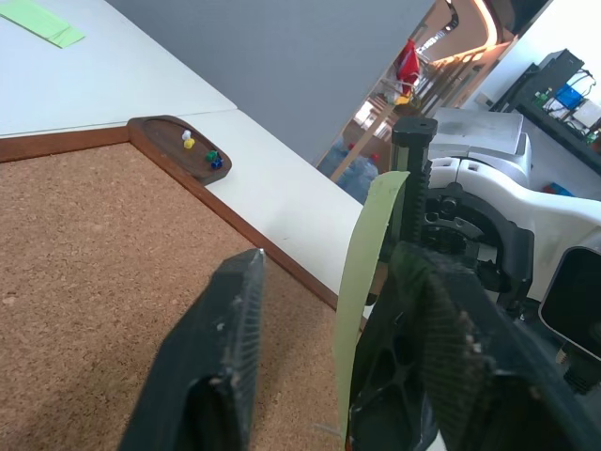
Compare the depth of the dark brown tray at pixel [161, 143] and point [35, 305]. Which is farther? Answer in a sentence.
The dark brown tray at pixel [161, 143] sits farther back.

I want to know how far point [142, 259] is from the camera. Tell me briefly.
Somewhere near 217 millimeters.

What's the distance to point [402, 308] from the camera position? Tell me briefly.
90 millimeters, roughly.

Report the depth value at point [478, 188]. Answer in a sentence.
It's about 158 millimeters away.

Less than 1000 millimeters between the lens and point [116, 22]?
yes

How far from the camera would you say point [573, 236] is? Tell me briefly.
Somewhere near 148 millimeters.

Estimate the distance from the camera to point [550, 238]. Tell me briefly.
Depth: 152 millimeters.

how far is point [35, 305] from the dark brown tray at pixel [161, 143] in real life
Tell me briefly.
About 216 millimeters apart.

